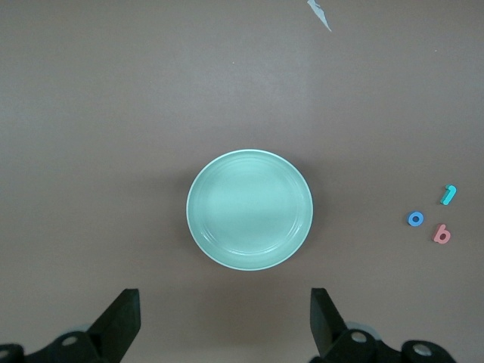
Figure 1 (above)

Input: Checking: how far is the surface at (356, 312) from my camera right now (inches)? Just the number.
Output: 20.6
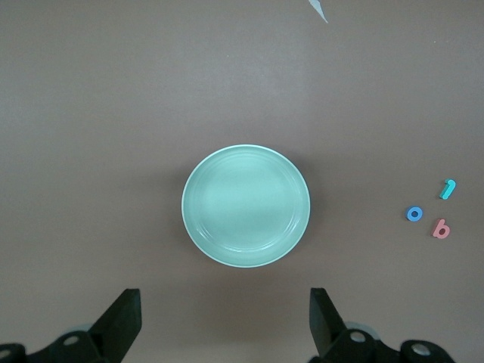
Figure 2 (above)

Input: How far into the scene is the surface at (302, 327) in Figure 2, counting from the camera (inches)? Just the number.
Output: 20.7
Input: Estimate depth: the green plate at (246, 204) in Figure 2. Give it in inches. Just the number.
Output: 18.5
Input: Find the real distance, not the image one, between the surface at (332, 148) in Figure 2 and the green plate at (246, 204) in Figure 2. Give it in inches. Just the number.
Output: 6.3
